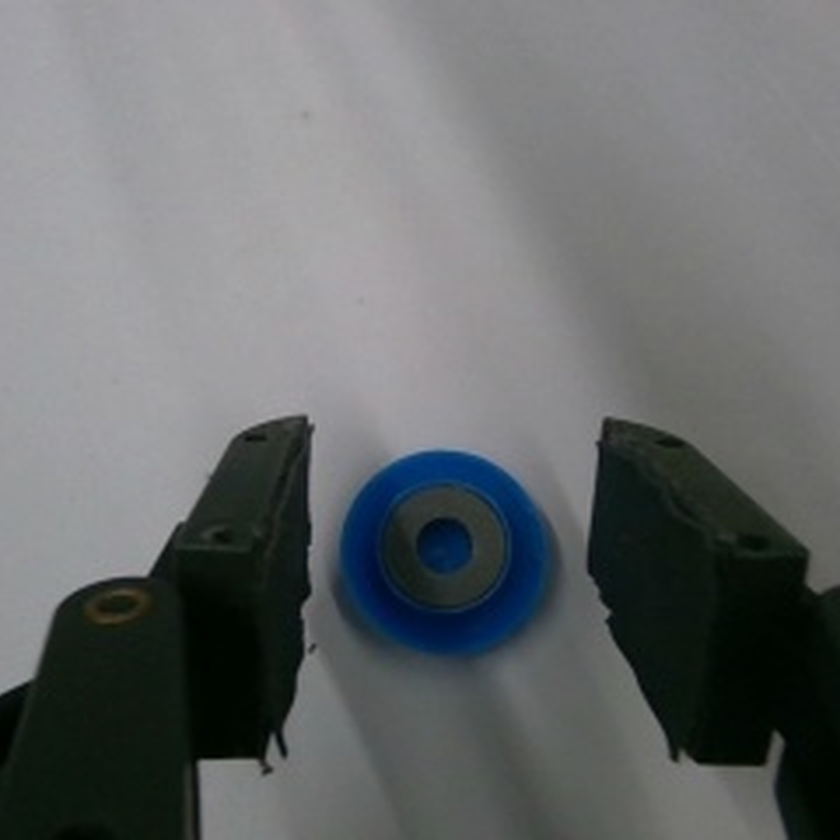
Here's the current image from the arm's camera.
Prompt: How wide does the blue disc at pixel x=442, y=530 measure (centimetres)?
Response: 2.9

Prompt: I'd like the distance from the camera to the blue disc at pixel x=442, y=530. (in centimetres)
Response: 11.1

